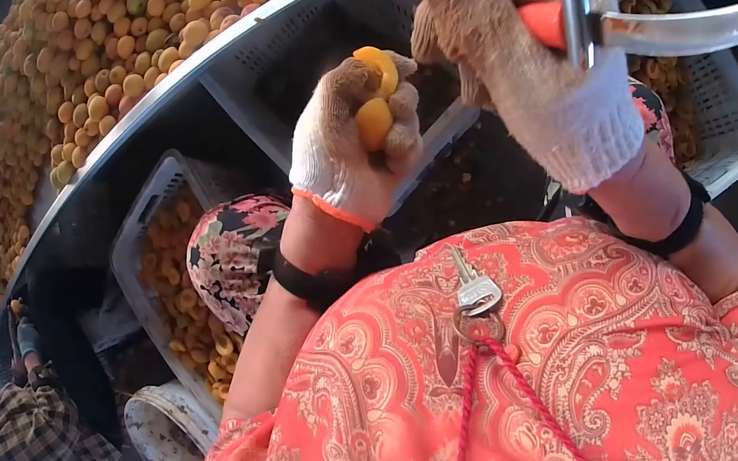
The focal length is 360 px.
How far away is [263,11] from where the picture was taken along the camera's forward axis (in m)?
0.368

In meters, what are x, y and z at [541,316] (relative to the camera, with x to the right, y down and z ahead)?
(0.087, 0.046, 0.164)

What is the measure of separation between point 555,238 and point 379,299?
11.5 cm

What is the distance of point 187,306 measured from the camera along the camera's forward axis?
0.657 meters

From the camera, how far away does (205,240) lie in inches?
14.44

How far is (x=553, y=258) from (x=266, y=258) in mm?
203

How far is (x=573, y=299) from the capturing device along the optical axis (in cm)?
15.5

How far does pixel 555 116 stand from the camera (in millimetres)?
112

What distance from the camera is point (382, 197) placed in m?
0.265

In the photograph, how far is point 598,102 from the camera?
0.347ft

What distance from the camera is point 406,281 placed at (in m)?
0.225

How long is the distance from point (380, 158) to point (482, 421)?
187 mm

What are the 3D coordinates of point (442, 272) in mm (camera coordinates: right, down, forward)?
(46, 27, 222)

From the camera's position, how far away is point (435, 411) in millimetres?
155

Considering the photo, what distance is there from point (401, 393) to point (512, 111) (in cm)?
13.9

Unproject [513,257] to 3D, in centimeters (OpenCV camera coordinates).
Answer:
(8.5, 1.7, 19.9)

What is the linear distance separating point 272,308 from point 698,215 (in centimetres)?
30.3

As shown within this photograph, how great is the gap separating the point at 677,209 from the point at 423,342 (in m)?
0.158
